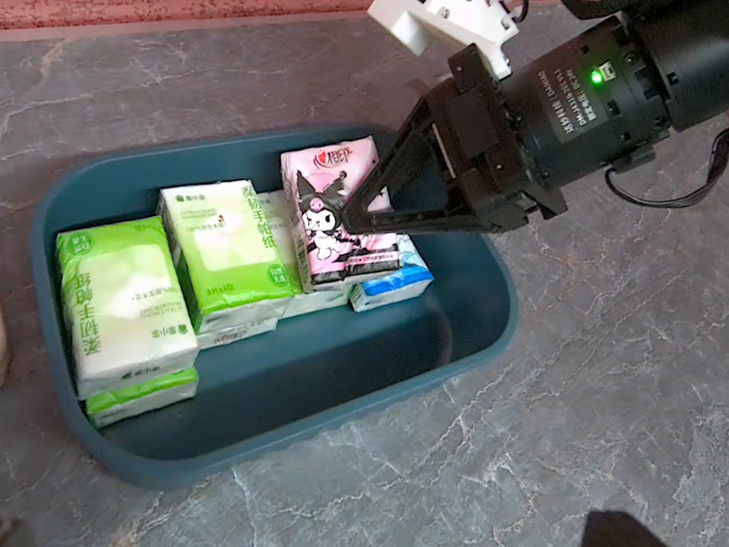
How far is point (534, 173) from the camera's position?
10.10 inches

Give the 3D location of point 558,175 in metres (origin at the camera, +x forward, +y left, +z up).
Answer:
(0.263, -0.085, 0.042)

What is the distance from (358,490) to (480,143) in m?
0.18

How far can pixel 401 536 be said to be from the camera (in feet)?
1.02

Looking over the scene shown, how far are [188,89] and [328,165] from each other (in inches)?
6.42

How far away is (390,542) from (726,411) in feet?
0.90

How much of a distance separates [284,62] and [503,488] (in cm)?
34.8

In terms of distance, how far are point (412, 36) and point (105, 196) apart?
184 mm

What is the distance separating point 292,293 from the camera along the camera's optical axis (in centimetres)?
29.9

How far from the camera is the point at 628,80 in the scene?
0.785ft

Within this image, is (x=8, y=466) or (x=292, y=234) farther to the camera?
(x=292, y=234)

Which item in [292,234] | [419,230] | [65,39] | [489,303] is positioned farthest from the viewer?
[65,39]

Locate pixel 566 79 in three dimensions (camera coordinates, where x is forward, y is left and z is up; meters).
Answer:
(0.250, -0.086, 0.079)

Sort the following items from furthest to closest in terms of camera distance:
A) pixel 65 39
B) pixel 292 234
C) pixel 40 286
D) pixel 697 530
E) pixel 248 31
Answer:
pixel 248 31 → pixel 65 39 → pixel 697 530 → pixel 292 234 → pixel 40 286

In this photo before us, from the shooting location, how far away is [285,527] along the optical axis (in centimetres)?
29.2

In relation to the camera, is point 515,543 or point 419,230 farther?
point 515,543

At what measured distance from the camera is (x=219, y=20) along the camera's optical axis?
19.02 inches

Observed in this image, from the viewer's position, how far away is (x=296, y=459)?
0.31 metres

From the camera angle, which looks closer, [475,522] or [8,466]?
[8,466]

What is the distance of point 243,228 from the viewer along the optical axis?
0.30m

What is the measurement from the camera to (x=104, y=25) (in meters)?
0.43

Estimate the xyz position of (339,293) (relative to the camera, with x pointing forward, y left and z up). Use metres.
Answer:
(0.352, 0.017, -0.010)

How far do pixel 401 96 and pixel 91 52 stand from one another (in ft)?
0.86
